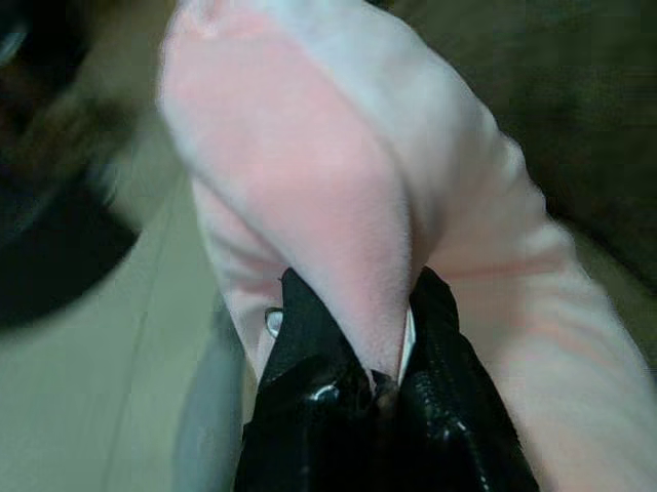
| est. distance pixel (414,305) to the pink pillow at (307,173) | 3 centimetres |
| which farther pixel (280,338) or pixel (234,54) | pixel (234,54) |
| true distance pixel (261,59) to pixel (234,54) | 1 centimetre |
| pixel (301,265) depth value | 7 centimetres |
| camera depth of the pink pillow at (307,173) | 8 centimetres |
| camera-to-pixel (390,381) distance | 6 centimetres |
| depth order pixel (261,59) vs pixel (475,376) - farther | pixel (261,59) |
